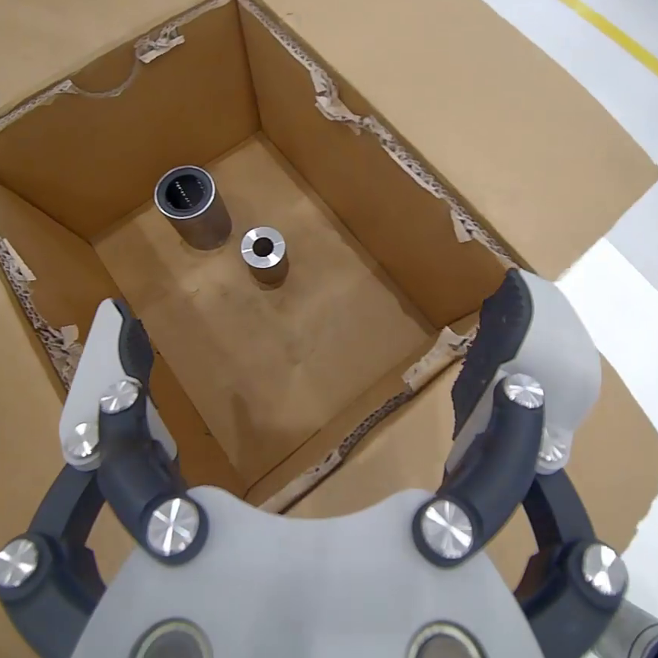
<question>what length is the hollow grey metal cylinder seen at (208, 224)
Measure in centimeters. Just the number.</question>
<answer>7.9</answer>
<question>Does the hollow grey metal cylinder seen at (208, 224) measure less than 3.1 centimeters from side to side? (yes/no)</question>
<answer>no</answer>
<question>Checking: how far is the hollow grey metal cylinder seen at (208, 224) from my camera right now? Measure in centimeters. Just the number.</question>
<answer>31.6</answer>
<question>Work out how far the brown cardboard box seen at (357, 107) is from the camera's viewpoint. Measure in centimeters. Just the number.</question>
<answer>23.7</answer>
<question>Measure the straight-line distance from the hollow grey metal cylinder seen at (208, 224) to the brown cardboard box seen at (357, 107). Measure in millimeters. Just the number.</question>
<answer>161</answer>
